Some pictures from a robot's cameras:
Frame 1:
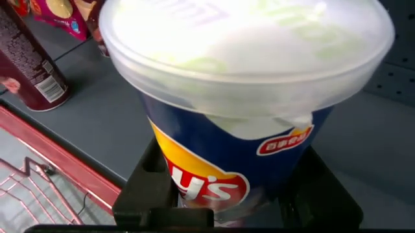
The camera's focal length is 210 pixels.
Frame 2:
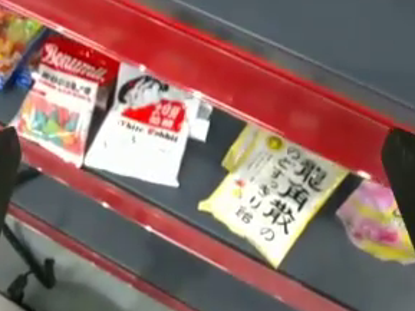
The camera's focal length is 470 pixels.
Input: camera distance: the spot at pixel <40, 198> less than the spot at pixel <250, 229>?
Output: No
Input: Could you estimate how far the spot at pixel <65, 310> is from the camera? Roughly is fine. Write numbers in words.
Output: One hundred six centimetres
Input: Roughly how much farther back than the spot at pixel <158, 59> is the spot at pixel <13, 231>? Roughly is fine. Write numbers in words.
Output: Eighty-one centimetres
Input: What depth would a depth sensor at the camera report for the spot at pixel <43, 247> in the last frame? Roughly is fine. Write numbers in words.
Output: One hundred nine centimetres
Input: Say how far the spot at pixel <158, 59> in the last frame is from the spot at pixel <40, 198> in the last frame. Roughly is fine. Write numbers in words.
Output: Eighty-five centimetres
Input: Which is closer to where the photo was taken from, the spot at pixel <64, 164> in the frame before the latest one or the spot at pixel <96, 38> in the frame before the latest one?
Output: The spot at pixel <64, 164> in the frame before the latest one
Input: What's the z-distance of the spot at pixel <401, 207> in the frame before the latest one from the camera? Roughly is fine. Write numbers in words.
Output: Twenty-two centimetres
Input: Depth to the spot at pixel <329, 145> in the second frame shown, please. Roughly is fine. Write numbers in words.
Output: Twenty-seven centimetres
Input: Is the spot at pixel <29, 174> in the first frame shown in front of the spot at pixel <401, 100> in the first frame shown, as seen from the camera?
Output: No
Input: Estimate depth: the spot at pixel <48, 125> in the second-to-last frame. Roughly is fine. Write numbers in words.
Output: Twenty-nine centimetres
